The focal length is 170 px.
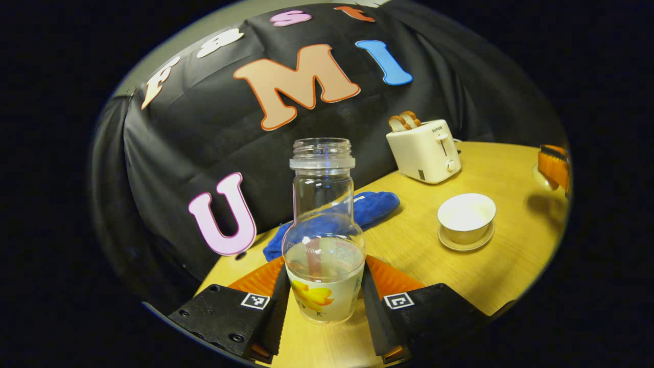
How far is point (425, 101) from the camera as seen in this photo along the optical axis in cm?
55.9

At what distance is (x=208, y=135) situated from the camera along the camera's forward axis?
1.490 ft

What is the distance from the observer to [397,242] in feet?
0.90

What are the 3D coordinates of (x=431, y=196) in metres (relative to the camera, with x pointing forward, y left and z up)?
(0.376, -0.275, -0.028)

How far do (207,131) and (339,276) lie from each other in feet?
2.12

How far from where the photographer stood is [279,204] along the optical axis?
0.59 meters

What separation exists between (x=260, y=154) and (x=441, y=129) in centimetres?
56.3

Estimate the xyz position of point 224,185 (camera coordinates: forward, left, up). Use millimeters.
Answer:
(518, 383, 4)

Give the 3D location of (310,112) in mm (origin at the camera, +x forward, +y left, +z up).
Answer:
(495, 59, 283)

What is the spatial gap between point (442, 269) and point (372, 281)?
0.516 feet

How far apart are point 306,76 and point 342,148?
1.776 ft

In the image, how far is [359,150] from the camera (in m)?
0.58

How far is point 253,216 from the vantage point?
0.58 metres

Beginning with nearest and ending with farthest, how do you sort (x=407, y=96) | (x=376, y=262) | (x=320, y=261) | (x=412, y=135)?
(x=320, y=261) < (x=376, y=262) < (x=412, y=135) < (x=407, y=96)

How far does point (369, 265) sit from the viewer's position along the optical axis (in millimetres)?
113

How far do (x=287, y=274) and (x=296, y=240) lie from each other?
3.6 centimetres

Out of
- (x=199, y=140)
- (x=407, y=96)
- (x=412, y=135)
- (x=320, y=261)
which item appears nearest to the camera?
(x=320, y=261)

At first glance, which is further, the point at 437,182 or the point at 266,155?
the point at 266,155

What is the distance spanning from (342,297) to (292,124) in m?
0.53

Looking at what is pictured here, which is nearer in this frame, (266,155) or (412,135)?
(412,135)

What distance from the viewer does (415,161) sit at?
431 mm

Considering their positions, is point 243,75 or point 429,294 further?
point 243,75

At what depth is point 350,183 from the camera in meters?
0.10
